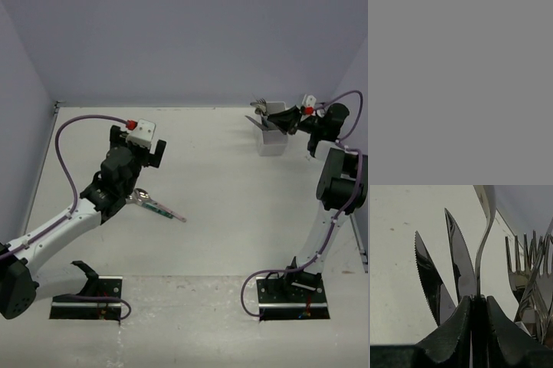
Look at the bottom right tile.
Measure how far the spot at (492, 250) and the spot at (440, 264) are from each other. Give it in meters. About 0.097 m.
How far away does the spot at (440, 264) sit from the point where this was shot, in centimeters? About 38.8 cm.
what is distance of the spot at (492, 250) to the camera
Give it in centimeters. About 43.1 cm.
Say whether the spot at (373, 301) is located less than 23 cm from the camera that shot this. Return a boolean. False
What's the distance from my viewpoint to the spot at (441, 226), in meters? About 0.441 m.
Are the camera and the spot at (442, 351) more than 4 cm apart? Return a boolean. True
